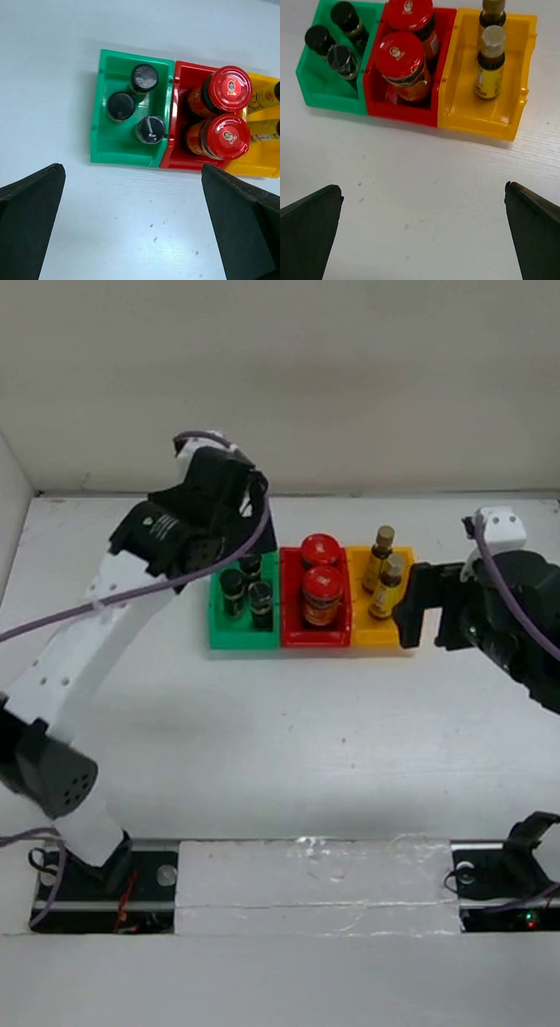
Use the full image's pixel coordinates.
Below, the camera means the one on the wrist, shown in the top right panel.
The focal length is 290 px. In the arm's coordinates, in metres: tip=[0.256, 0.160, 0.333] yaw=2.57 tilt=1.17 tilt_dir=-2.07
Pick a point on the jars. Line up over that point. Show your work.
Jars: at (397, 56)
Going straight down, the gripper lands at: (467, 219)
Error right in the image: about -0.068 m
Error up in the image: about 0.196 m
Image right, in the arm's axes = (cos(yaw), sin(yaw)) = (cos(2.57), sin(2.57)) = (-0.841, 0.541)
Image up, in the arm's axes = (-sin(yaw), cos(yaw)) = (-0.541, -0.841)
Move = error right * image right + error up * image up = -0.068 * (-0.841, 0.541) + 0.196 * (-0.541, -0.841) = (-0.049, -0.202) m
Target = tip + move = (0.256, 0.160) + (-0.049, -0.202) = (0.207, -0.042) m
Distance to move = sqrt((-0.049)^2 + (-0.202)^2) = 0.208 m
Lined up before the move (within 0.02 m)? 0.208 >= 0.02, so no
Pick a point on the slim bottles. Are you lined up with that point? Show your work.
Slim bottles: at (490, 63)
Going straight down, the gripper lands at: (467, 219)
Error right in the image: about 0.049 m
Error up in the image: about 0.187 m
Image right, in the arm's axes = (cos(yaw), sin(yaw)) = (cos(2.57), sin(2.57)) = (-0.841, 0.541)
Image up, in the arm's axes = (-sin(yaw), cos(yaw)) = (-0.541, -0.841)
Move = error right * image right + error up * image up = 0.049 * (-0.841, 0.541) + 0.187 * (-0.541, -0.841) = (-0.142, -0.131) m
Target = tip + move = (0.256, 0.160) + (-0.142, -0.131) = (0.114, 0.029) m
Distance to move = sqrt((-0.142)^2 + (-0.131)^2) = 0.193 m
Lined up (within 0.02 m)? 0.193 >= 0.02, so no
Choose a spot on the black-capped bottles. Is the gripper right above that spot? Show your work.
Black-capped bottles: at (343, 60)
Going straight down, the gripper lands at: (467, 219)
Error right in the image: about -0.159 m
Error up in the image: about 0.222 m
Image right, in the arm's axes = (cos(yaw), sin(yaw)) = (cos(2.57), sin(2.57)) = (-0.841, 0.541)
Image up, in the arm's axes = (-sin(yaw), cos(yaw)) = (-0.541, -0.841)
Move = error right * image right + error up * image up = -0.159 * (-0.841, 0.541) + 0.222 * (-0.541, -0.841) = (0.014, -0.273) m
Target = tip + move = (0.256, 0.160) + (0.014, -0.273) = (0.270, -0.113) m
Distance to move = sqrt(0.014^2 + (-0.273)^2) = 0.273 m
Lined up (within 0.02 m)? 0.273 >= 0.02, so no
